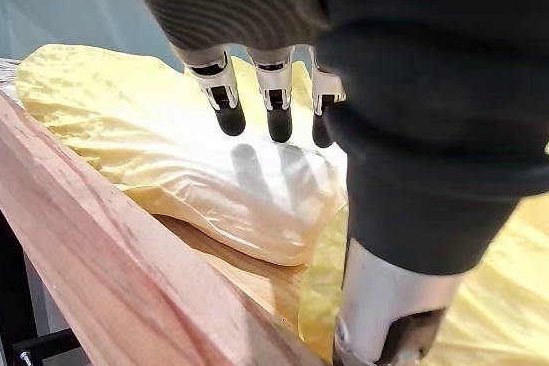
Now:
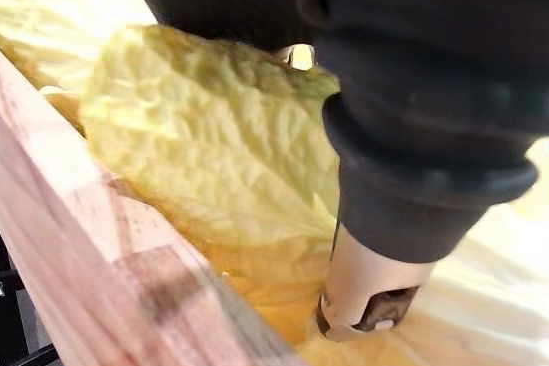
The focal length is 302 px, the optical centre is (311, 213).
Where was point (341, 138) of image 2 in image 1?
on the gripper
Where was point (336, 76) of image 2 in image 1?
on the gripper
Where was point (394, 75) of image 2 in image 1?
on the gripper
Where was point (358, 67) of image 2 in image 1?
on the gripper
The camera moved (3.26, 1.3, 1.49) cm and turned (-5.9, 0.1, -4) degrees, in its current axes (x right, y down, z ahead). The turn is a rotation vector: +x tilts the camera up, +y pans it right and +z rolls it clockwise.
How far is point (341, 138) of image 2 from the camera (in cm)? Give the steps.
Same point in image 1: it moves with the camera, so can't triangulate
Depth ≈ 7.0 cm
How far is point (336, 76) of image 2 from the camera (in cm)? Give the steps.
Same point in image 1: it moves with the camera, so can't triangulate
Depth ≈ 6.5 cm
